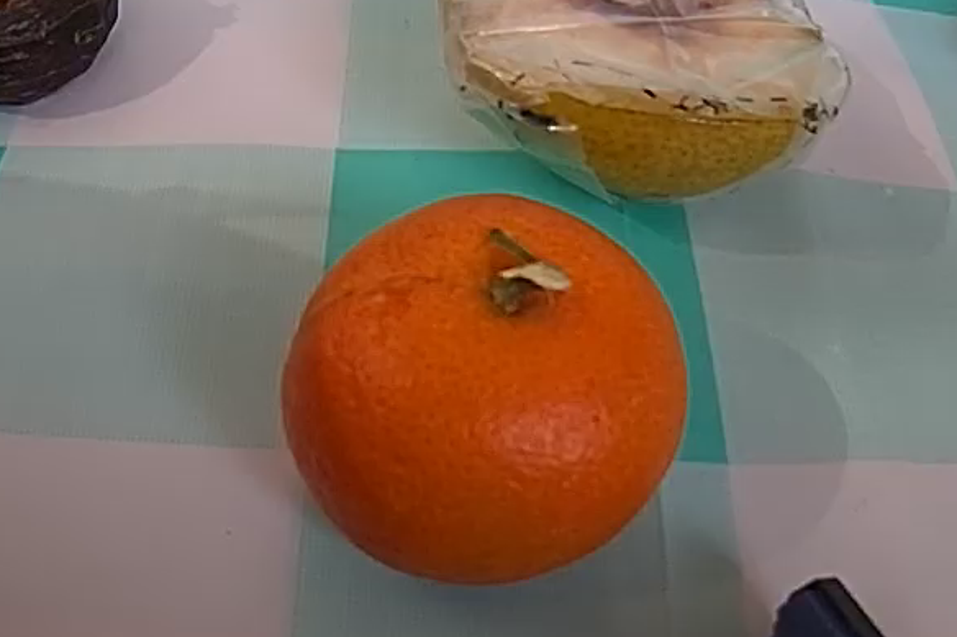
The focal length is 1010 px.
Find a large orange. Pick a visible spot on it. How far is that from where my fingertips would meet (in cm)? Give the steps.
Where the fingertips would meet: at (355, 584), depth ≈ 13.1 cm
Large orange: at (482, 370), depth ≈ 9.6 cm
Ahead = object depth - fingertip depth = 9.6 - 13.1 = -3.5 cm
Right of the fingertips ≈ 1.2 cm
Down from the fingertips ≈ -3.0 cm
Total distance = √(ahead² + right² + down²) = √((-3.5)² + 1.2² + (-3.0)²) = 4.8 cm
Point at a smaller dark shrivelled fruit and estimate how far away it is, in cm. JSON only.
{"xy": [9, 15], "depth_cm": 15.9}
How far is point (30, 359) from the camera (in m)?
0.139
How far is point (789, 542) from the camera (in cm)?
12.1
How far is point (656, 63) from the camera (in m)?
0.132
